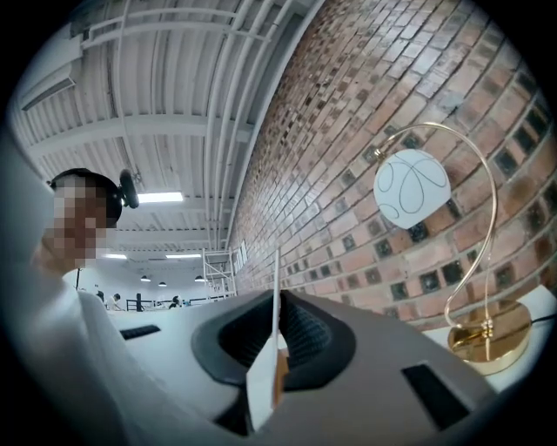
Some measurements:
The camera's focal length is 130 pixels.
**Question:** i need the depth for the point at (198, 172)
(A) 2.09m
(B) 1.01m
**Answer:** (A) 2.09m

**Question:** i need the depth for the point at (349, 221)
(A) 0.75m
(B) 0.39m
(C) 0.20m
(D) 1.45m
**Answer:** (B) 0.39m

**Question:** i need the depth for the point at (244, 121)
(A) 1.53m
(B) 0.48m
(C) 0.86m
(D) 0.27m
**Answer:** (A) 1.53m

